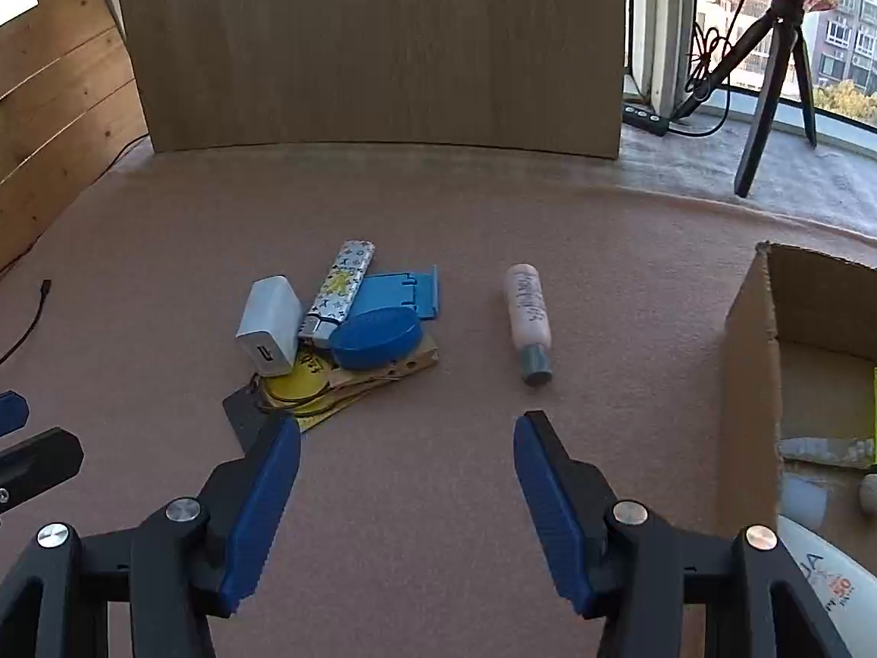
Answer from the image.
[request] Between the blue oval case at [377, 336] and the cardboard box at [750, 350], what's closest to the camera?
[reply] cardboard box
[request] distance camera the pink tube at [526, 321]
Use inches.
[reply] 9.4
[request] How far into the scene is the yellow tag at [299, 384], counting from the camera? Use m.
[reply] 0.252
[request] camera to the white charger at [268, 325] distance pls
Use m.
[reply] 0.238
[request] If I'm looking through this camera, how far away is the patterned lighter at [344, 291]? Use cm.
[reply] 27.8
